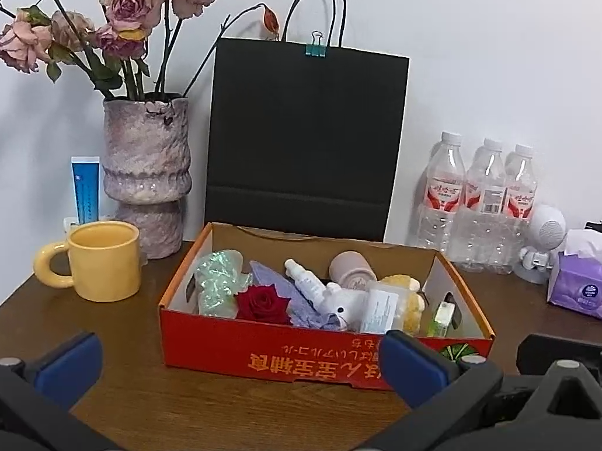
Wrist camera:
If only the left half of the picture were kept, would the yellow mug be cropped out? no
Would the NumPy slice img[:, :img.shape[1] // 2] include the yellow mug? yes
